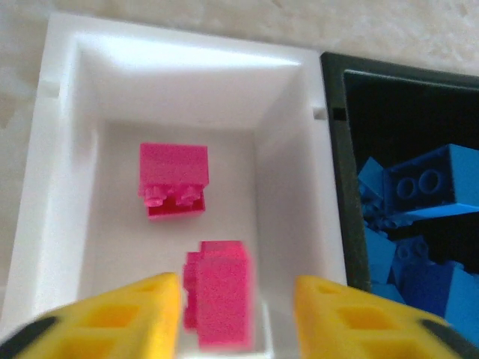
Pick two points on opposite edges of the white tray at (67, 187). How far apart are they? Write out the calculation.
Actual size: about 12.1 cm
Edge pixels: (24, 176), (338, 222)
Size in pixels = sqrt((338 - 24)^2 + (222 - 176)^2) = 317 px
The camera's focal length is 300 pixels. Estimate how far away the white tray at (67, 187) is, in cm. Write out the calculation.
Depth = focal length * actual size / size in pixels = 300 * 12.1 / 317 = 11.5 cm
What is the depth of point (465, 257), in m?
0.180
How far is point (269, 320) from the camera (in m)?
0.173
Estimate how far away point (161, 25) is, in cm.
21.7
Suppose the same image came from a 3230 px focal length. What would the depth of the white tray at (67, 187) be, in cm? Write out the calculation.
Depth = focal length * actual size / size in pixels = 3230 * 12.1 / 317 = 123.3 cm
